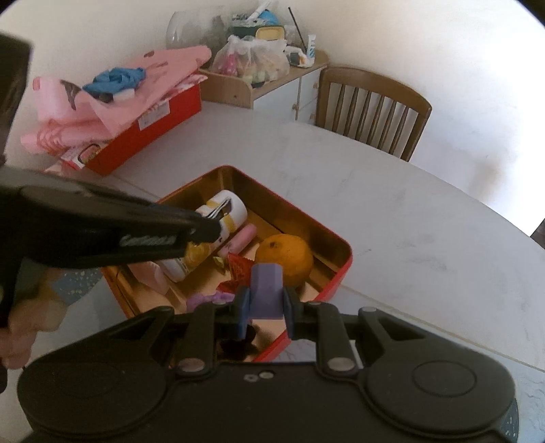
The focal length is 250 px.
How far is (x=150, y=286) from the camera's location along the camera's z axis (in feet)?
0.79

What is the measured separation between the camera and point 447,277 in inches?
10.45

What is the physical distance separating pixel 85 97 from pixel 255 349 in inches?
14.02

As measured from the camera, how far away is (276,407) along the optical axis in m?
0.04

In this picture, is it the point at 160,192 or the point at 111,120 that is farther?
the point at 160,192

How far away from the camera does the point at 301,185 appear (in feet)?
1.19

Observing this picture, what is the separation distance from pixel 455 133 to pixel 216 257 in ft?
3.50

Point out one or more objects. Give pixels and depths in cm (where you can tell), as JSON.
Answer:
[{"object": "purple toy", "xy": [197, 301]}, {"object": "pink tube", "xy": [238, 240], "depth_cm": 26.8}, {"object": "purple plastic block", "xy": [266, 290], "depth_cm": 13.6}]

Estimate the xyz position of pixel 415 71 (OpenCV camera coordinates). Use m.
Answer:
(0.571, -0.619, 0.698)

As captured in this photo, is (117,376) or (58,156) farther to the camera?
(58,156)

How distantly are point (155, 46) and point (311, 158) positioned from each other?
0.53m

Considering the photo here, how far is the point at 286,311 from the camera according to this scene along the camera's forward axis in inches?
4.45

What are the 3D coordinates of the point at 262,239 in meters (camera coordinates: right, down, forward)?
(-0.005, 0.007, 0.290)

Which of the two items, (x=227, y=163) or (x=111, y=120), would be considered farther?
(x=227, y=163)

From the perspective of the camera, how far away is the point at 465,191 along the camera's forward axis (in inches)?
35.19

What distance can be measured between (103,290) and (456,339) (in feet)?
1.36

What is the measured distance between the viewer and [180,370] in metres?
0.05

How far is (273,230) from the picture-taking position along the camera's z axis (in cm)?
29.4
